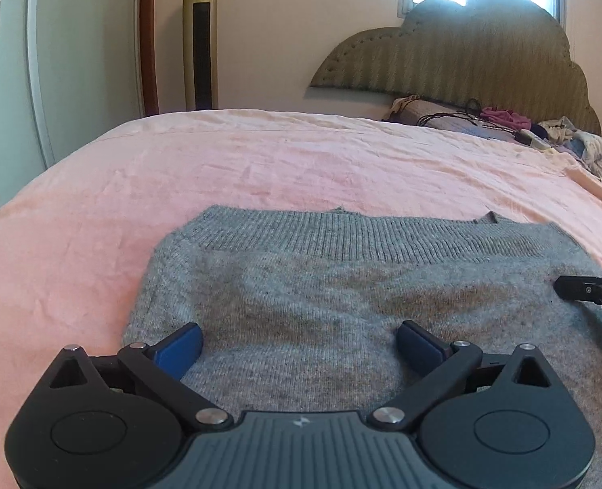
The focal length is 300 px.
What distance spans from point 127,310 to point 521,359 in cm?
18.1

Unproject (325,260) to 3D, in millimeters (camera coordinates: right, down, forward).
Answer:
(13, 8, 164)

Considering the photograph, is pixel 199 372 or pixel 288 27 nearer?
pixel 199 372

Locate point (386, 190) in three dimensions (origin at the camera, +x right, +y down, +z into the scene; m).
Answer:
(0.084, -0.053, 0.288)

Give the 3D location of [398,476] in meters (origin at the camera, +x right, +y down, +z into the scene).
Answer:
(0.018, 0.042, 0.041)

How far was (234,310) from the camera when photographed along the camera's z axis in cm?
13.3

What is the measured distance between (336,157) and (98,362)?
0.328 metres

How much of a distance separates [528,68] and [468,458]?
72.88 inches

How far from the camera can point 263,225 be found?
18.7cm

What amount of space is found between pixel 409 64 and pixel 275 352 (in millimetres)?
1416

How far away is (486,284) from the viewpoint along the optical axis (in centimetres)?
15.8

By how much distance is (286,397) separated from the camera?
106mm

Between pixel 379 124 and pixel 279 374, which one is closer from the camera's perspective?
pixel 279 374

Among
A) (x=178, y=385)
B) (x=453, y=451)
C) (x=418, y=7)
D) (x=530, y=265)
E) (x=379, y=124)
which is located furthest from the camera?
(x=418, y=7)

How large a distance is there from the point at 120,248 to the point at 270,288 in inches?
4.94

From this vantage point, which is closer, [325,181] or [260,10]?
[325,181]

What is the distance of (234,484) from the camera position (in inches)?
1.56

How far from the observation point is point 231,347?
0.123 m

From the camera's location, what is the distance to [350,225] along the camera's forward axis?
21.1cm

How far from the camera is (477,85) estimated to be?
116.5 cm

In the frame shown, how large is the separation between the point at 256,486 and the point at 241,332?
0.295ft

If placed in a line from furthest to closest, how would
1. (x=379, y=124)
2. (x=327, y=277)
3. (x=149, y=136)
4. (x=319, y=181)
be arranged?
(x=379, y=124), (x=149, y=136), (x=319, y=181), (x=327, y=277)

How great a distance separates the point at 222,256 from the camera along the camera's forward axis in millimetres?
156
